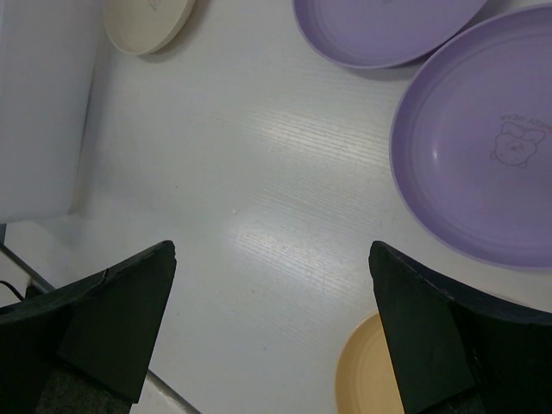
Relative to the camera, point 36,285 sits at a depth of 0.666 m.
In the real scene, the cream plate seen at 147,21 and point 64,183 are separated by 0.301 m, point to point.
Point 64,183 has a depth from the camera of 0.575 m.
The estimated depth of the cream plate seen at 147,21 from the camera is 0.503 m.
